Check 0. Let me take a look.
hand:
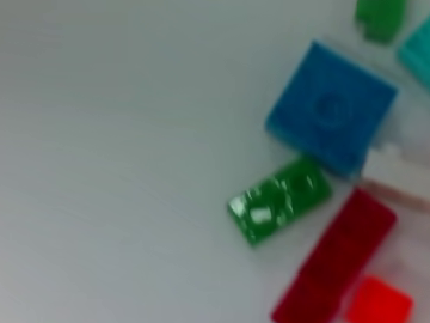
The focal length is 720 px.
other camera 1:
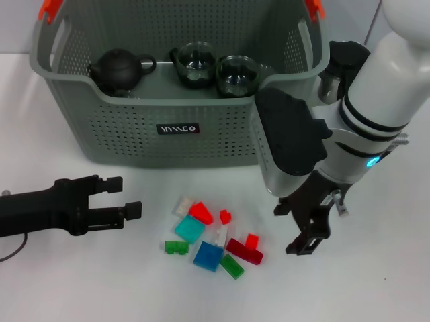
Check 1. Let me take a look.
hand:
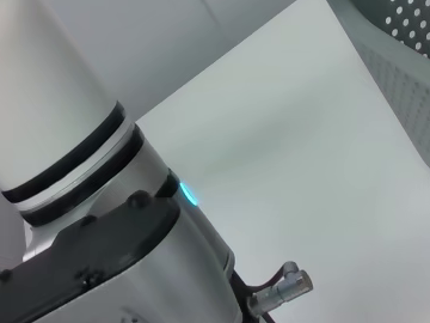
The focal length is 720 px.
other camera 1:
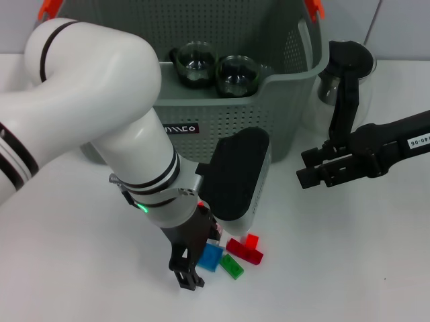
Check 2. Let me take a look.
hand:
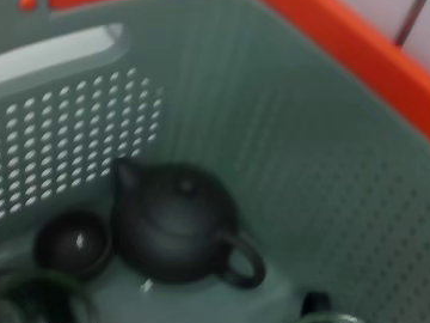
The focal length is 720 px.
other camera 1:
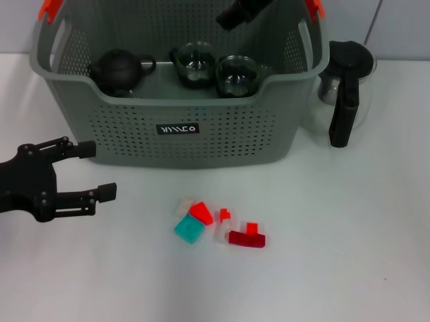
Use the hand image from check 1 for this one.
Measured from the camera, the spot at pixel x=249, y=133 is 0.66 m away.
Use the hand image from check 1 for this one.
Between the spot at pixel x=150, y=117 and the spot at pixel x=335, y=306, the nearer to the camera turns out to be the spot at pixel x=335, y=306.
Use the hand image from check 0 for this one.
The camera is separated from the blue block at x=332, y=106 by 0.23 m.
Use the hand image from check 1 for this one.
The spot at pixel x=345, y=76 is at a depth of 0.63 m.
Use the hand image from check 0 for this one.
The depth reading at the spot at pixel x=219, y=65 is 0.24 m.
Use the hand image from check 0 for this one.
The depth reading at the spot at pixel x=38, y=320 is 0.23 m.
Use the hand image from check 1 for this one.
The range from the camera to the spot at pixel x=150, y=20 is 0.83 m.
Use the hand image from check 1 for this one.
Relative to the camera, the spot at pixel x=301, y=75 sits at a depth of 0.67 m.
